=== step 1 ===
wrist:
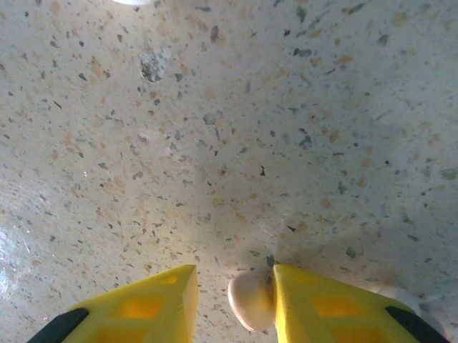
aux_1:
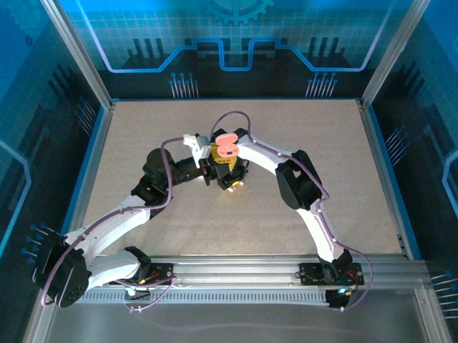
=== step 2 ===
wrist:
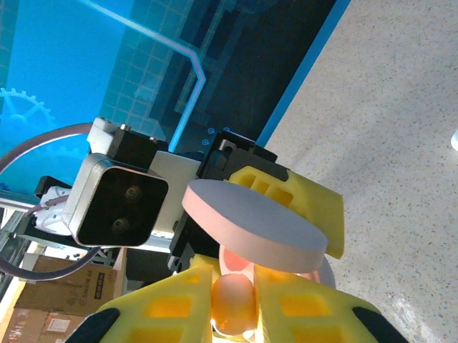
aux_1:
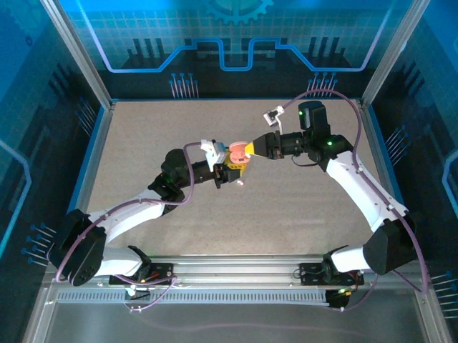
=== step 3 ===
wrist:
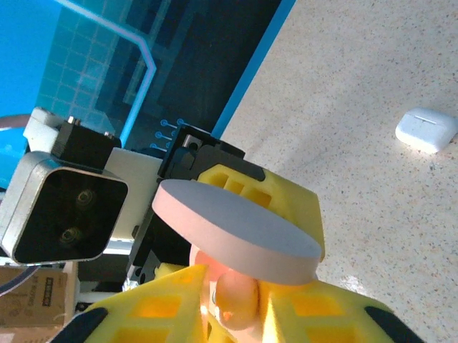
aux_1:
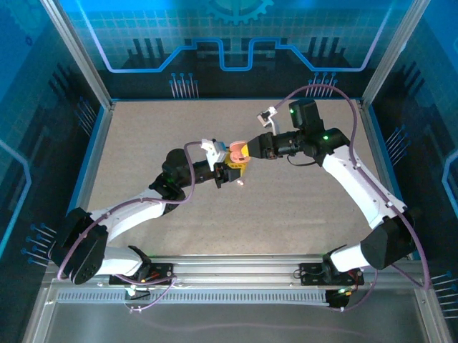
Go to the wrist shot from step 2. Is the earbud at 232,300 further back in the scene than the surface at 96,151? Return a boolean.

false

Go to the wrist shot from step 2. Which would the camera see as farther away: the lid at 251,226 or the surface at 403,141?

surface at 403,141

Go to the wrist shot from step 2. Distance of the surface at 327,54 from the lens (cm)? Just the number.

62.1

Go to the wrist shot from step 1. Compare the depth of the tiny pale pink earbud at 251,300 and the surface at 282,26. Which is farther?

tiny pale pink earbud at 251,300

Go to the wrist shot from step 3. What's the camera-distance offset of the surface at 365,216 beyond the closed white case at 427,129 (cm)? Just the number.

5.5

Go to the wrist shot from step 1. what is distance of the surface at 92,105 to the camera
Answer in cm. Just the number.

8.9

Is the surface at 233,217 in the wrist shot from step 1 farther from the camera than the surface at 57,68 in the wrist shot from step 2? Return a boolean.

false

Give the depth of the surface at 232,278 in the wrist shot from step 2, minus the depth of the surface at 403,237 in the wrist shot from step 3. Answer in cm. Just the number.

-23.8

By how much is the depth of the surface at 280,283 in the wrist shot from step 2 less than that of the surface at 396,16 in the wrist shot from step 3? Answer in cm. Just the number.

33.0

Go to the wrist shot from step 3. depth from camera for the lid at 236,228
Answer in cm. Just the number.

7.4

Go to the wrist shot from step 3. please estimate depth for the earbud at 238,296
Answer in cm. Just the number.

8.1

